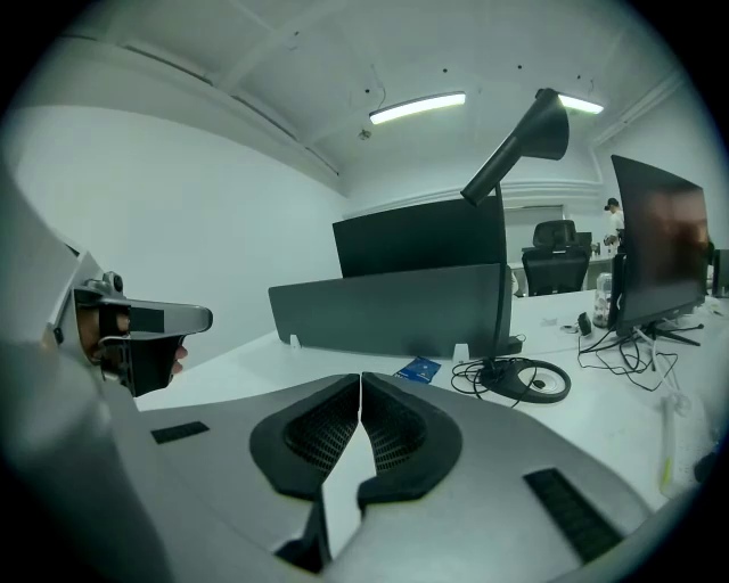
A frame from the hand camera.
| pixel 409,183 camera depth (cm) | 284.5 |
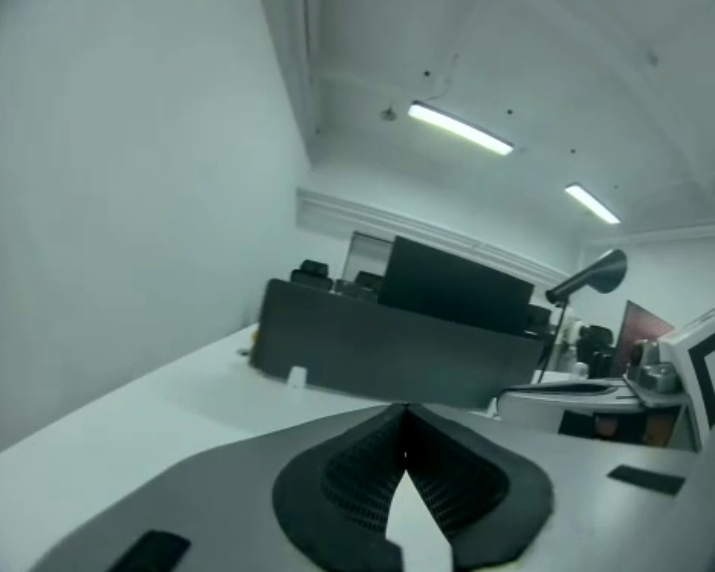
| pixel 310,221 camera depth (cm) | 361.1 |
